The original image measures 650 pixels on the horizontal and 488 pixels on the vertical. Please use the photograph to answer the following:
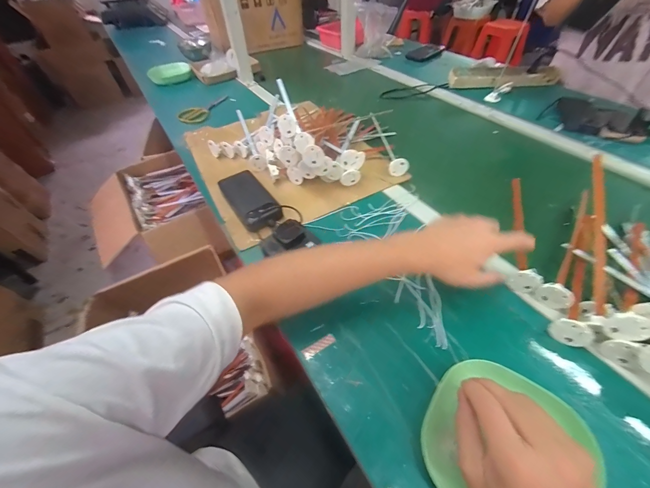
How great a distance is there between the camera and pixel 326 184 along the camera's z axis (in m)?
0.59

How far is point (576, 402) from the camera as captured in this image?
0.31 m

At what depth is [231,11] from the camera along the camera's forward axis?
0.85m

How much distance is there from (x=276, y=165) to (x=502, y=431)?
54.5 cm

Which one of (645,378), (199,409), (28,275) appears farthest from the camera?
(28,275)

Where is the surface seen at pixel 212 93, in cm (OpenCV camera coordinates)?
(-41.9, -56.1, 104.2)

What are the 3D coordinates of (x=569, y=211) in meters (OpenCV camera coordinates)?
(0.450, -0.060, 0.514)

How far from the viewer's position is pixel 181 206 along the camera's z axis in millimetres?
1282

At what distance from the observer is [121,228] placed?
1179 millimetres

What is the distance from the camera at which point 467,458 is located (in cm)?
23.0

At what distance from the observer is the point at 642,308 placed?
32.7 centimetres

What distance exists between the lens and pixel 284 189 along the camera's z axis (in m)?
0.59

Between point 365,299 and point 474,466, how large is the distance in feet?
0.70

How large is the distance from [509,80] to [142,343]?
112.3 centimetres

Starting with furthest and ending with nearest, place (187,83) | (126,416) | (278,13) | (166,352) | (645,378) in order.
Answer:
(278,13)
(187,83)
(645,378)
(166,352)
(126,416)

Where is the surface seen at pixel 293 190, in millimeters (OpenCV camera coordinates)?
(-67, -114, 592)

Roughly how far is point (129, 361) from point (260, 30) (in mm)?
1480

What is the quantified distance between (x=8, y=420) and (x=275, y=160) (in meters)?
0.52

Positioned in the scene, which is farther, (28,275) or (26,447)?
(28,275)

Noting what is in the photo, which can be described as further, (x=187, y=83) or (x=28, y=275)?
(x=28, y=275)

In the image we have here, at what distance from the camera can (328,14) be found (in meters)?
1.53

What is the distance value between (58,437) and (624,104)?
1.36 meters

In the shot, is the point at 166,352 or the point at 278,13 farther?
the point at 278,13
